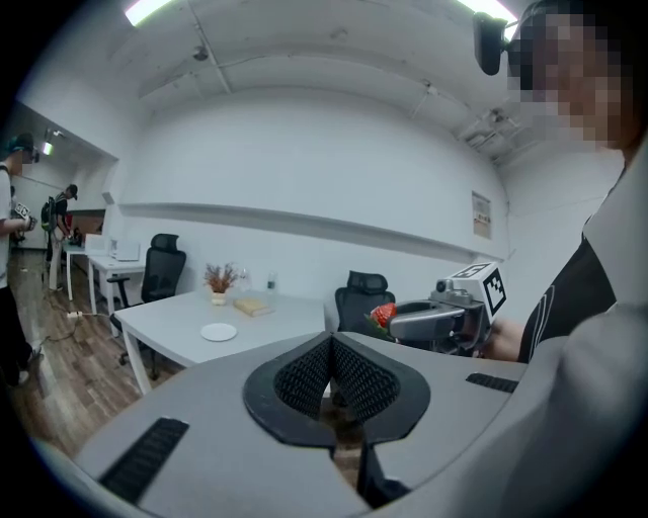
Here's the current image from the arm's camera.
Estimate how far from the lens the surface at (336, 283) is.
1. 0.82 m 2. 1.37 m 3. 2.30 m
2. 1.37 m
Determine whether the surface at (388, 183) is positioned at a distance of less than 0.68 m from the camera.
1. Yes 2. No
2. No
Quick sanity check: the surface at (344, 165) more than 3 m out from the camera?
1. No 2. Yes
1. No
So how far away from us is the surface at (262, 269) in this picture?
1. 0.92 m 2. 0.63 m 3. 1.33 m 4. 1.93 m
3. 1.33 m
